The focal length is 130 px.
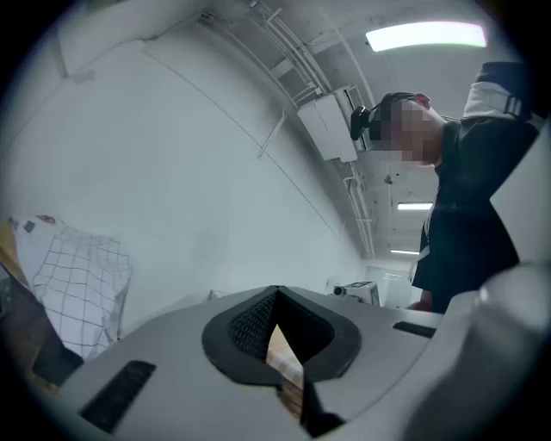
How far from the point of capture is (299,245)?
1.660 m

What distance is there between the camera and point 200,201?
0.909 m

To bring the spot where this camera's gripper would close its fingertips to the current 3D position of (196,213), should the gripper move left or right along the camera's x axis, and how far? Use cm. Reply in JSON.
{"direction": "left", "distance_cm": 59.8}

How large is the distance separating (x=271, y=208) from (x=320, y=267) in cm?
137.7

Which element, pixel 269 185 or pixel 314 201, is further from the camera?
pixel 314 201

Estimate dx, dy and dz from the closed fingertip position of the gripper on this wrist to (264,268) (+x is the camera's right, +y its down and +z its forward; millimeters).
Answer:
(-115, 435, 1192)

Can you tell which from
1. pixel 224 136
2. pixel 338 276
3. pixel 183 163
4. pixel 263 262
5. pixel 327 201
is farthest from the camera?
pixel 338 276

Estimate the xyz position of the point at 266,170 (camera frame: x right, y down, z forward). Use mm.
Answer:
(-90, -527, 1306)

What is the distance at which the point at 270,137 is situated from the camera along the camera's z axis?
4.321ft

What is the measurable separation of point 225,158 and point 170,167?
460mm

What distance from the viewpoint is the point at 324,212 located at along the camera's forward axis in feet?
6.805

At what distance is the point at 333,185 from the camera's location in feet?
7.603

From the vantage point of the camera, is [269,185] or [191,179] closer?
[191,179]

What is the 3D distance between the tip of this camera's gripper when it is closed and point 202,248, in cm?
100.0

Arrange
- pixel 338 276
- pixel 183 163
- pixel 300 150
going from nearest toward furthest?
pixel 183 163
pixel 300 150
pixel 338 276

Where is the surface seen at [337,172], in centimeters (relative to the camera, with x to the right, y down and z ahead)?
(130.8, -101.4, 246.5)

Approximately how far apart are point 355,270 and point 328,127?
3.761 meters

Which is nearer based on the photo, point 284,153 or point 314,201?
point 284,153

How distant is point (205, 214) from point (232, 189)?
31.6cm

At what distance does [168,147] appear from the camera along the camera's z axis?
2.364 ft

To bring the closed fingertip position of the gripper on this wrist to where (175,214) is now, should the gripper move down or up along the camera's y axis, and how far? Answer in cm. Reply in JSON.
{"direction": "up", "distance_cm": 9.9}

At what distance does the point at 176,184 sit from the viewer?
31.19 inches

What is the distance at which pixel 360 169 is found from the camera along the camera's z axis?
2.072 m

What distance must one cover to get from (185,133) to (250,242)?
108.1cm

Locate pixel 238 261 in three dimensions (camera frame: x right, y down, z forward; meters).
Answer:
(-0.324, 0.360, 1.117)

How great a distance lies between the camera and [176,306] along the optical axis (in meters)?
0.747

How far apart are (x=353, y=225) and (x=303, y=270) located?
2.199 metres
